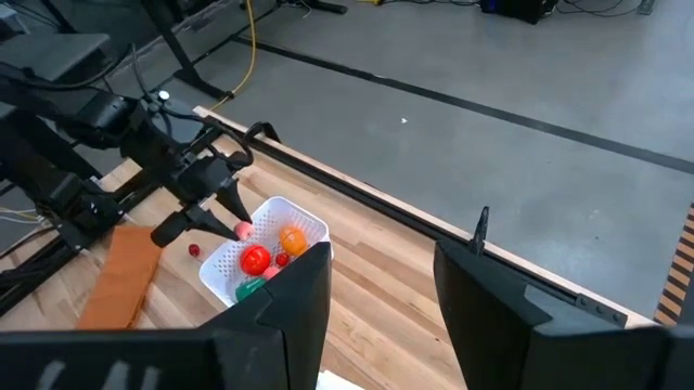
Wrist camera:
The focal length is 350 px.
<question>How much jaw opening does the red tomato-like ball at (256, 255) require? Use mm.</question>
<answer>49 mm</answer>
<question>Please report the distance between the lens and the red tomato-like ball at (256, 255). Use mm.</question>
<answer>620 mm</answer>
